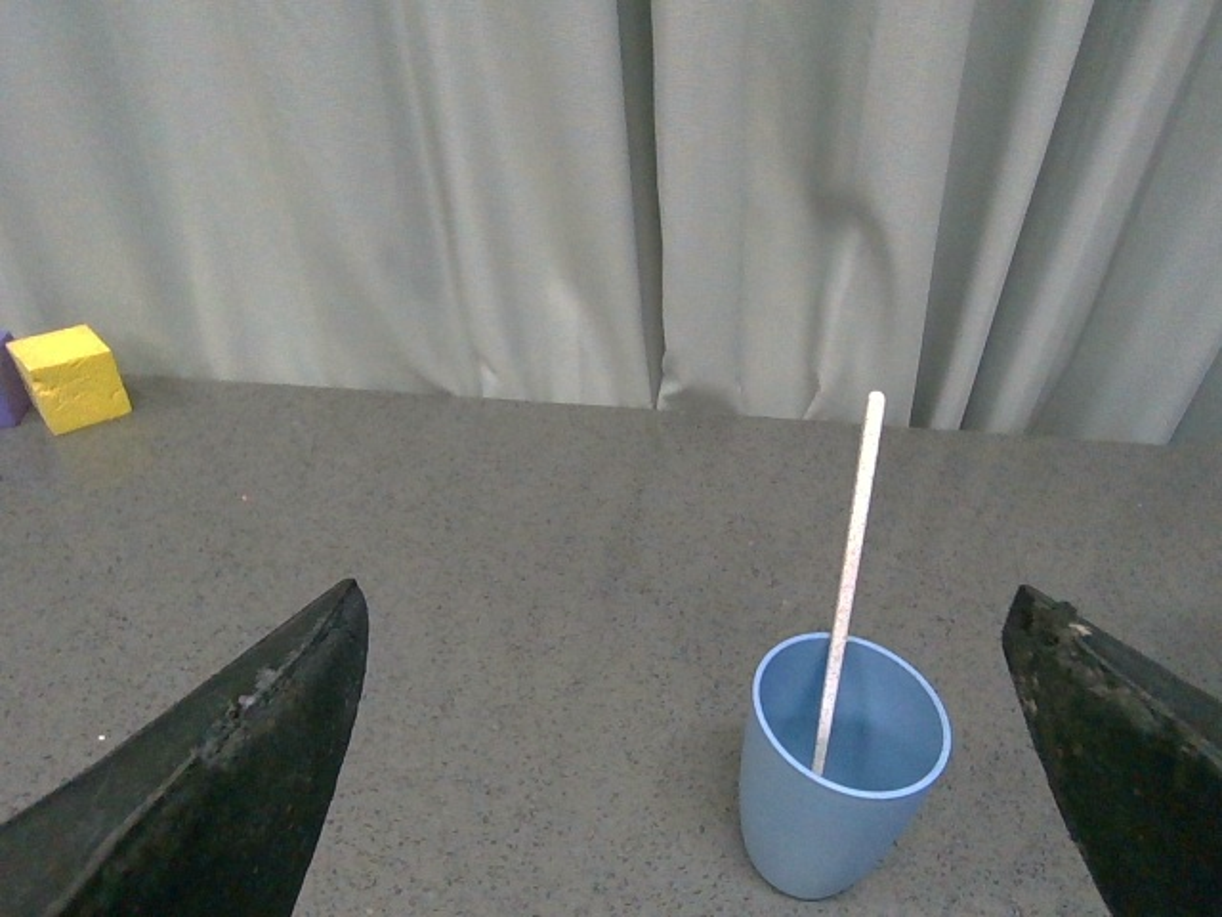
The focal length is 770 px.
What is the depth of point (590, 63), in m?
0.543
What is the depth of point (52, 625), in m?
0.445
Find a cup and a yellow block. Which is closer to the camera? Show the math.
Cup: pixel (841, 791), depth ≈ 27.5 cm
Yellow block: pixel (71, 375), depth ≈ 60.4 cm
Comparison: 27.5 < 60.4
Answer: cup
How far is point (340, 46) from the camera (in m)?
0.545
